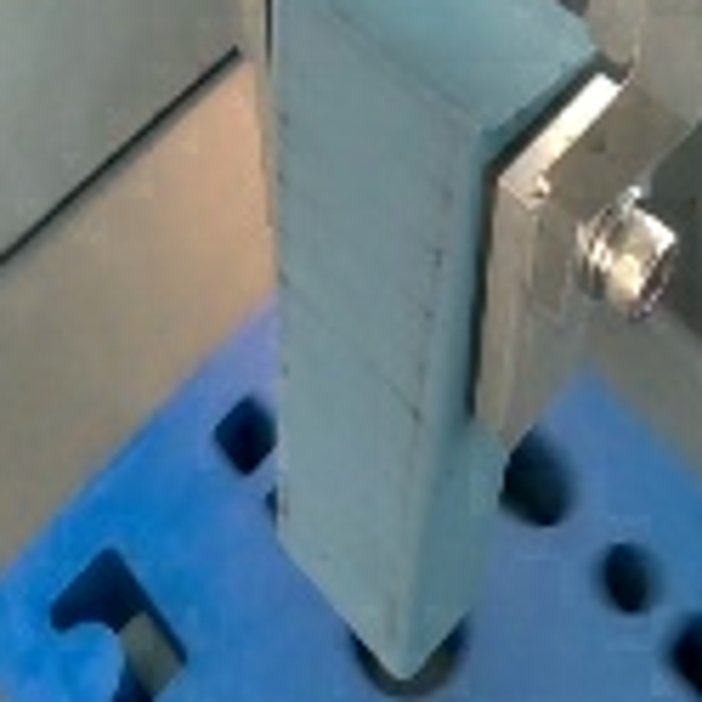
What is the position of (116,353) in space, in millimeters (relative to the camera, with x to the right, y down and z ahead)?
(-116, 2, 440)

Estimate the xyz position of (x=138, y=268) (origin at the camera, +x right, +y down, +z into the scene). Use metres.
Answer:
(-0.110, -0.031, 0.464)

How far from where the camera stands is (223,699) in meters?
0.308

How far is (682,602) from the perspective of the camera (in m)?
0.315

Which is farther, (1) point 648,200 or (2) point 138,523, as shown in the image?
(1) point 648,200

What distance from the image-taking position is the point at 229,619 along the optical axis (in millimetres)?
321

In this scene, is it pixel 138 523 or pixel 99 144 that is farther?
pixel 99 144

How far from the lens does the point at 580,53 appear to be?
0.118 m

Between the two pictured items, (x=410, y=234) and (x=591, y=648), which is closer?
(x=410, y=234)

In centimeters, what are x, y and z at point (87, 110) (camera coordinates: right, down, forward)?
(-14.2, -9.7, 49.1)

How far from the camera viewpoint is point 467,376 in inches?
5.27

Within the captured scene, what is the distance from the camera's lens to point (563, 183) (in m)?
0.108

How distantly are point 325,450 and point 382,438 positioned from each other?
1.7 centimetres

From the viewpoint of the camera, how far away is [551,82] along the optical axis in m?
0.115

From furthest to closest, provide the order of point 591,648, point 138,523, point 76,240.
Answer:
1. point 76,240
2. point 138,523
3. point 591,648

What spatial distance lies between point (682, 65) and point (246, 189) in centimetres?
39.7

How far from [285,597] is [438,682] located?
0.201 feet

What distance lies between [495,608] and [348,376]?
0.193m

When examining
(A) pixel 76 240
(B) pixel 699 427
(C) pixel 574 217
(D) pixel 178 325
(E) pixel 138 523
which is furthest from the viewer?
(A) pixel 76 240

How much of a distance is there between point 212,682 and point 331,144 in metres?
0.218

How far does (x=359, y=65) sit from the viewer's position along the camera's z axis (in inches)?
4.73

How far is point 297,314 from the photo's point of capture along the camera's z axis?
149mm

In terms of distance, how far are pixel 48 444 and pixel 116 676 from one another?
133mm
